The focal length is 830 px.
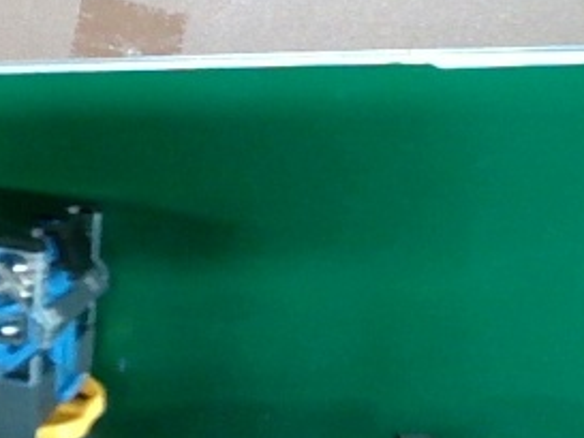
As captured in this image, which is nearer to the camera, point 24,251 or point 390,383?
point 24,251

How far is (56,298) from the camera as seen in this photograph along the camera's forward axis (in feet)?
0.463

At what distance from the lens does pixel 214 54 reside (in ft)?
0.722

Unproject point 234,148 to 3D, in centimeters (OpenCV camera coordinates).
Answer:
(-1.1, -1.3, 15.5)

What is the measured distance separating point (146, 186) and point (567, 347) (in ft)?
0.283

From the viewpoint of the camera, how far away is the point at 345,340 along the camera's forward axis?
0.165 meters

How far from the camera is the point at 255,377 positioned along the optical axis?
16.6 cm

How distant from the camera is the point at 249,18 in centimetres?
21.8

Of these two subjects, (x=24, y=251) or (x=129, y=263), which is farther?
(x=129, y=263)

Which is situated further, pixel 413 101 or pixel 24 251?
pixel 413 101

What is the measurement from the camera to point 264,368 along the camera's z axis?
0.544 ft

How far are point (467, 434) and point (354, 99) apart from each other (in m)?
0.070

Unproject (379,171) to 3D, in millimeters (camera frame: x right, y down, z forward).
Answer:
(16, -9, 157)

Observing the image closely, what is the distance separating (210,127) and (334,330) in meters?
0.046

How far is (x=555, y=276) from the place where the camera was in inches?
6.42

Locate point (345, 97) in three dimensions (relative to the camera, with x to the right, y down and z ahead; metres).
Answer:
(0.010, -0.023, 0.154)

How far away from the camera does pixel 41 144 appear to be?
0.505 ft

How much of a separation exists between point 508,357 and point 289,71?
70 millimetres

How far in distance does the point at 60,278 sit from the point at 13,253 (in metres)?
0.011

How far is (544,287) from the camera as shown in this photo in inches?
6.44

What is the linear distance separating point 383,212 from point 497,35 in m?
0.086
